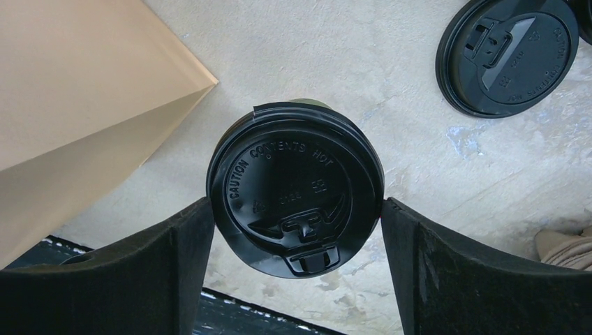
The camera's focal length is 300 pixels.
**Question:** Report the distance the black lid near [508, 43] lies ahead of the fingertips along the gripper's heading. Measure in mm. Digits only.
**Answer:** 111

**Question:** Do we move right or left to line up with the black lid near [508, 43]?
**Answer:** right

